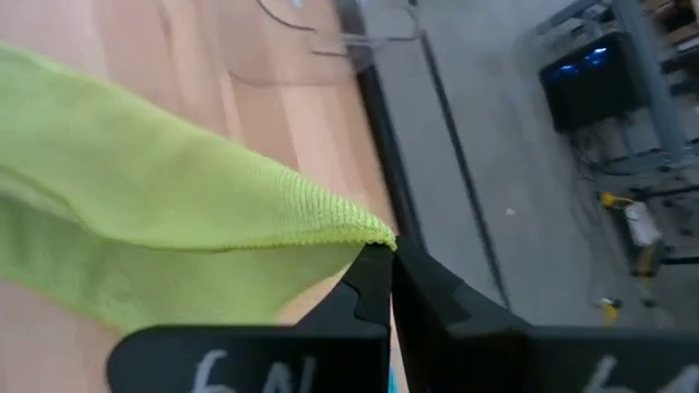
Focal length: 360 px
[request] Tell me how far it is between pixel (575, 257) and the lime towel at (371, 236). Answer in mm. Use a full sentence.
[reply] The distance from pixel (575, 257) to the lime towel at (371, 236) is 2611 mm.
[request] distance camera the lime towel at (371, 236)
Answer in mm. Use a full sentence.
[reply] The distance between the camera and the lime towel at (371, 236) comes out to 99 mm.
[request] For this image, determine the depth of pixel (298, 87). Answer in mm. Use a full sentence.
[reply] In this image, the depth of pixel (298, 87) is roughly 362 mm.
